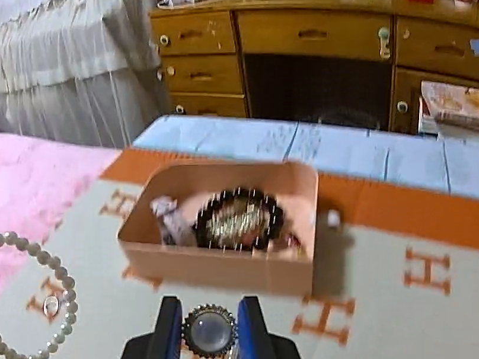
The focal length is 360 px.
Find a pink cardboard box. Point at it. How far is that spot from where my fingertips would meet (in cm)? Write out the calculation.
Where the fingertips would meet: pixel (211, 313), depth ≈ 12.9 cm
Pink cardboard box: pixel (224, 267), depth ≈ 29.6 cm
Forward = object depth − fingertip depth = 29.6 − 12.9 = 16.7 cm
Right of the fingertips ≈ 1.2 cm
Down from the fingertips ≈ 0.8 cm
Distance = √(forward² + right² + down²) = √(16.7² + 1.2² + 0.8²) = 16.8 cm
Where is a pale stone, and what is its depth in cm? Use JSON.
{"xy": [207, 332], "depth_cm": 11.8}
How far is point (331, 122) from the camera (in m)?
1.291
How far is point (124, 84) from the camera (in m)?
1.326
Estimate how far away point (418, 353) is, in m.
0.230
